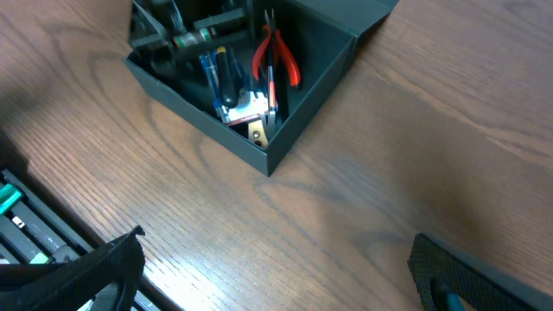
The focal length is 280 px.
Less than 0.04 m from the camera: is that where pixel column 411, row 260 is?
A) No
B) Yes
A
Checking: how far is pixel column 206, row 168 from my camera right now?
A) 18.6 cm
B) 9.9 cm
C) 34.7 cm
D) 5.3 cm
C
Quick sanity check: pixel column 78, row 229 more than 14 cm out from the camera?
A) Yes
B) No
A
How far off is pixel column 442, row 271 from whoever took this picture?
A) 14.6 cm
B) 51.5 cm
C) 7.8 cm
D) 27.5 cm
C
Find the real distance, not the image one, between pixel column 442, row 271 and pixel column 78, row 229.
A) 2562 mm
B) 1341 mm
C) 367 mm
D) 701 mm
C
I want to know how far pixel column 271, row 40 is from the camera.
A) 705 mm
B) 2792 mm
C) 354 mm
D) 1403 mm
C
